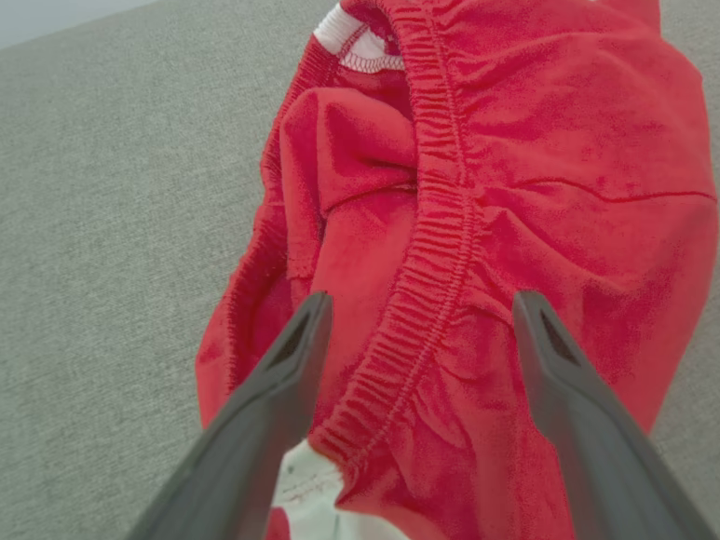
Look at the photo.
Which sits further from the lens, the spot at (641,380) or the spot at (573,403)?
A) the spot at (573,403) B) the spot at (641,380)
B) the spot at (641,380)
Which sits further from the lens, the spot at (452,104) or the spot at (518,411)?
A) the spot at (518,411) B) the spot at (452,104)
B) the spot at (452,104)
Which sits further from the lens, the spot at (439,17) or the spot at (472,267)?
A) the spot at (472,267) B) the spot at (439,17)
B) the spot at (439,17)
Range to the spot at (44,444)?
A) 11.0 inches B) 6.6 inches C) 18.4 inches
B) 6.6 inches
